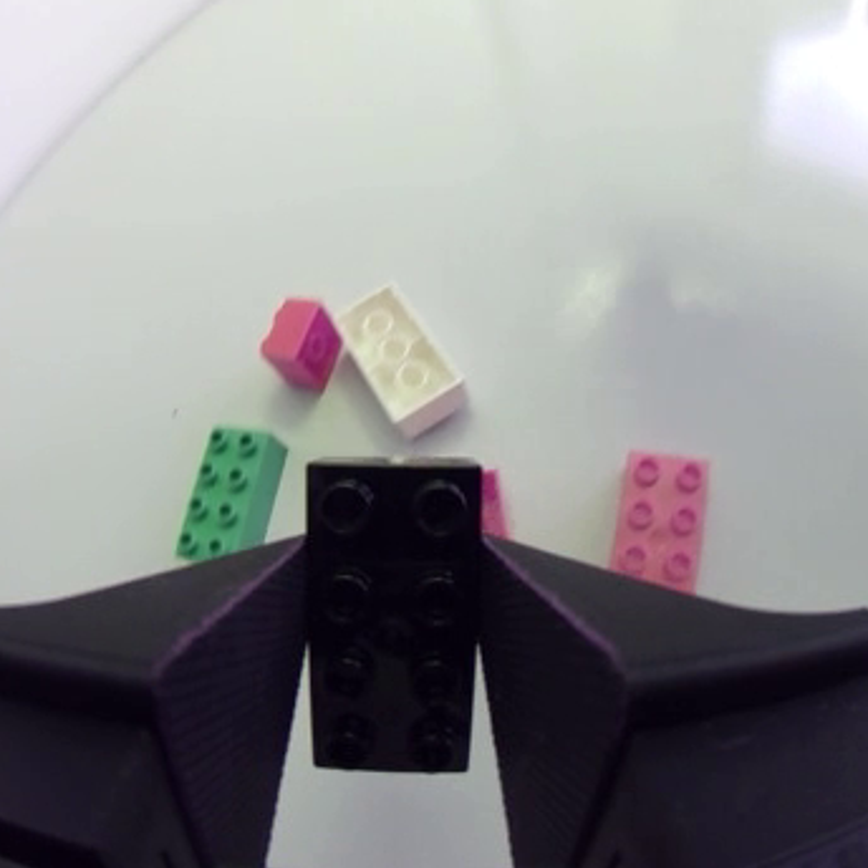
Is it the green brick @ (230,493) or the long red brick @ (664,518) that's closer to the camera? The long red brick is closer to the camera.
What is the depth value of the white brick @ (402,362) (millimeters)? That's 234 mm.
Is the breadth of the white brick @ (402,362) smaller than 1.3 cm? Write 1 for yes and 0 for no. 0
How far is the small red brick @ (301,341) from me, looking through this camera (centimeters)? It's about 24.3 cm away.
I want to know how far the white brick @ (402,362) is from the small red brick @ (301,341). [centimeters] It comes to 4.5 cm.
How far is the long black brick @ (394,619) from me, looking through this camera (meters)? Depth: 0.095 m.
